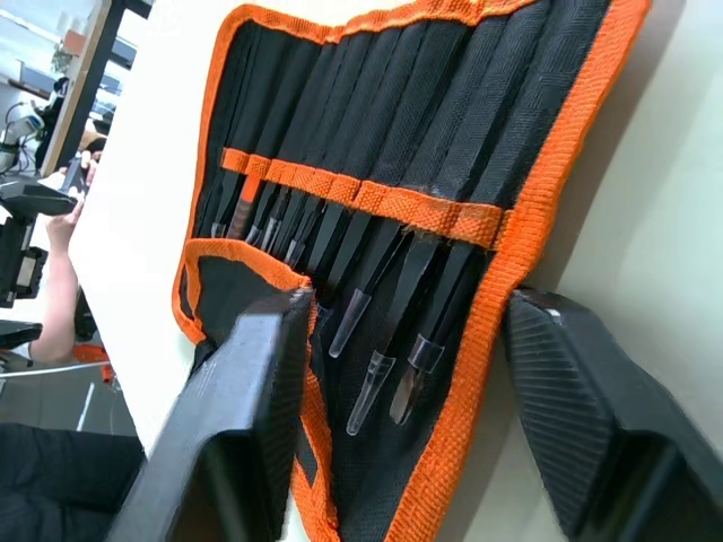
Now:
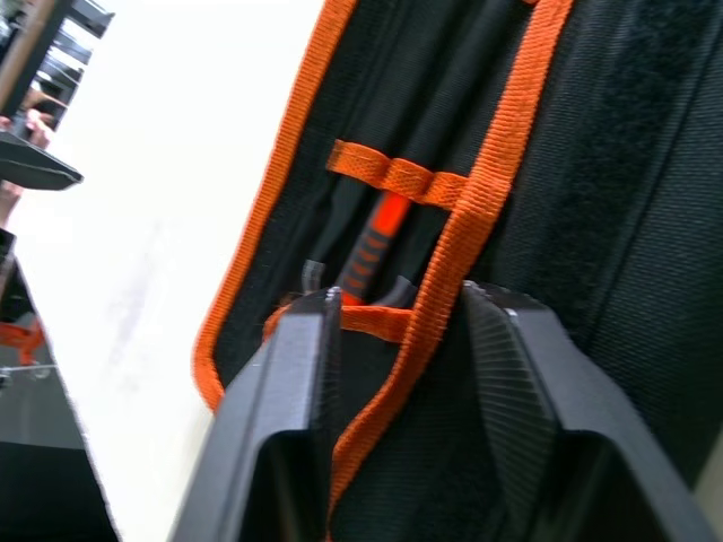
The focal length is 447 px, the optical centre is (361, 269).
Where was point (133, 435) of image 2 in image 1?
[147, 366]
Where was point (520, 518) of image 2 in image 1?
on the gripper
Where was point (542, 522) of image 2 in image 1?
on the gripper
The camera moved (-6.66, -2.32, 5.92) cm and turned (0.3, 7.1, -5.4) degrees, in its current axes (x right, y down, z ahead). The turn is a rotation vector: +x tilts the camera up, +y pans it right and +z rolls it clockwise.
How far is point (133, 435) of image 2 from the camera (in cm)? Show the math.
In image 1: (147, 366)
Lens distortion: small
With the camera's turn undone = (147, 366) rotated by (-0.3, -7.1, 5.4) degrees = (65, 351)
Shift in y = 351 - 435 = -84 px
Pixels from centre = 351 - 269 = 82 px
Depth = (focal length * move down - pixels from centre * move ahead) / shift = (447 * (-2.32) - 82 * 5.92) / (-84) = (-1037.04 - 485.44) / (-84) = -1522.48 / (-84) = 18.1 cm
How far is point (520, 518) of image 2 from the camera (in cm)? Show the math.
In image 1: it moves with the camera, so can't triangulate
Depth ≈ 6.8 cm
